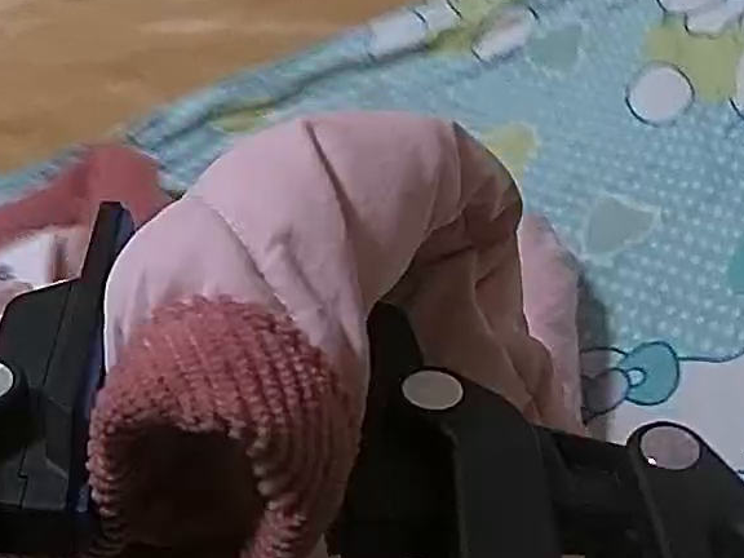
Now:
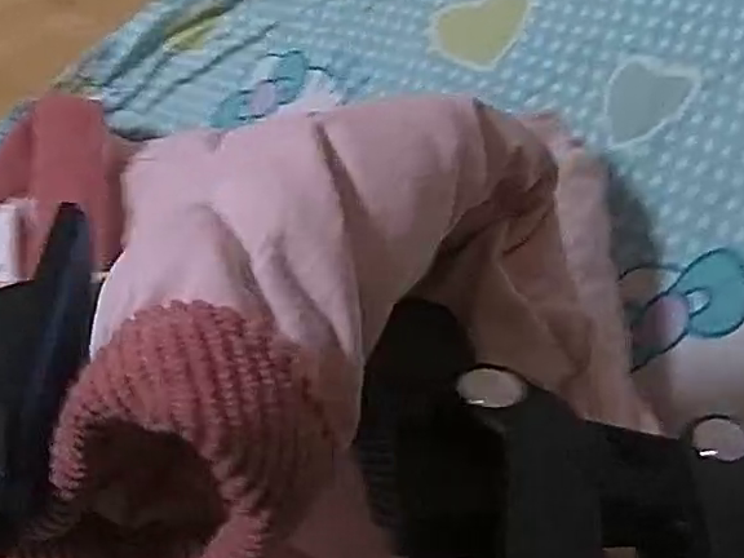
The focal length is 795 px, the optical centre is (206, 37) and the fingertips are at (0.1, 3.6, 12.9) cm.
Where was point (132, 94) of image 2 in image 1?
[176, 160]
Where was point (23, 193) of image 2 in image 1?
[69, 224]
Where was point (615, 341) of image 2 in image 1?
[570, 383]
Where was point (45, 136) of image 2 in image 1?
[102, 180]
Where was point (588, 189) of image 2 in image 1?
[562, 273]
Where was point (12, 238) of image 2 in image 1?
[48, 261]
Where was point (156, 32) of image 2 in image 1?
[209, 112]
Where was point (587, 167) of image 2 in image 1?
[563, 258]
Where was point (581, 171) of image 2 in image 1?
[558, 259]
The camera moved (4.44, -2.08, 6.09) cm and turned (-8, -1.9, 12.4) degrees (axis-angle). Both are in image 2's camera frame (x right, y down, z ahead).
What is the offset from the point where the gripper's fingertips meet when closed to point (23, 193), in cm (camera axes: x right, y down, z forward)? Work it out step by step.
Same point in image 1: (69, 224)
Lens distortion: small
Corrected for the turn = (69, 224) rotated by (8, 1.9, -12.4) degrees = (129, 131)
Disparity in x = 129 − 23 = 106 px
Pixels from centre = 129 − 206 = -77 px
Depth = (focal length × move right − pixels from centre × move ahead) ÷ disparity = (795 × 4.44 − (-77) × 6.09) ÷ 106 = (3529.8 − (-468.93)) ÷ 106 = 3998.73 ÷ 106 = 37.7 cm
Right of the camera ≈ -9.0 cm
Down from the camera ≈ 7.6 cm
From the fingertips = (right, down, depth) − fingertips = (-9.0, 7.6, 37.7) − (0.1, 3.6, 12.9) = (-9.1, 4.0, 24.8) cm
Between the fingers? no
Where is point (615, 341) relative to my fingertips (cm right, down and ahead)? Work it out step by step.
Same point in image 1: (570, 383)
Lens distortion: large, but it mostly cancels out here
Corrected for the turn = (570, 383) rotated by (8, 1.9, -12.4) degrees = (639, 178)
Disparity in y = 178 − 341 = -163 px
Pixels from centre = 178 − 37 = 141 px
Depth = (focal length × move down − pixels from centre × move ahead) ÷ disparity = (795 × (-2.08) − 141 × 6.09) ÷ (-163) = (-1653.6 − 858.69) ÷ (-163) = -2512.29 ÷ (-163) = 15.4 cm
Right of the camera ≈ 9.3 cm
Down from the camera ≈ 6.9 cm
From the fingertips = (right, down, depth) − fingertips = (9.3, 6.9, 15.4) − (0.1, 3.6, 12.9) = (9.2, 3.3, 2.5) cm
Between the fingers? no
